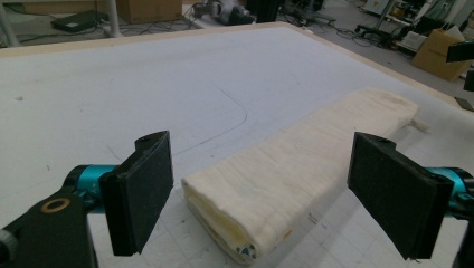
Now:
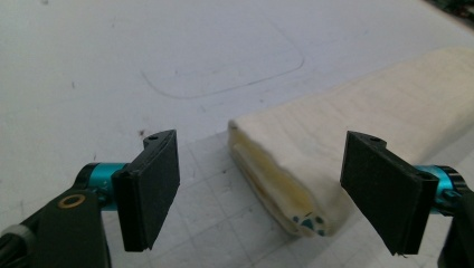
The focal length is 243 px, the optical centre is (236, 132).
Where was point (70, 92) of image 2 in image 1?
[46, 174]
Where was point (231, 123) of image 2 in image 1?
[183, 181]
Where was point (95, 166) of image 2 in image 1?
on the gripper
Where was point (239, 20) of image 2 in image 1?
[190, 89]
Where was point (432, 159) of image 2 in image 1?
hidden
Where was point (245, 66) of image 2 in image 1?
[197, 128]
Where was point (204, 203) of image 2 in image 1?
[167, 251]
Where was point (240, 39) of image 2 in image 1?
[192, 106]
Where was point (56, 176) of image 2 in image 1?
hidden
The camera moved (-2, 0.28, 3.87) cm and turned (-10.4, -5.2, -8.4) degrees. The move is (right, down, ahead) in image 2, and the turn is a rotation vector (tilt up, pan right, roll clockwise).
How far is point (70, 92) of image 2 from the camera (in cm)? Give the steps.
In image 1: (46, 174)
Lens distortion: small
Corrected for the turn = (46, 174) rotated by (10.4, 5.2, 8.4) degrees = (79, 104)
Parallax in y = 104 - 92 = 12 px
Pixels from centre = 104 - 132 = -28 px
Depth = (focal length · move down - pixels from centre · move ahead) / parallax = (243 · 0.28 - (-28) · 3.87) / 12 = (68.04 - (-108.36)) / 12 = 176.4 / 12 = 14.7 cm
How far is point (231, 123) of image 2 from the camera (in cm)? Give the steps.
In image 1: (183, 181)
Lens distortion: small
Corrected for the turn = (183, 181) rotated by (10.4, 5.2, 8.4) degrees = (203, 130)
Parallax in x = 203 - 231 = -28 px
Pixels from centre = 203 - 236 = -33 px
Depth = (focal length · move right - pixels from centre · move ahead) / parallax = (243 · (-2) - (-33) · 3.87) / (-28) = (-486 - (-127.71)) / (-28) = -358.29 / (-28) = 12.8 cm
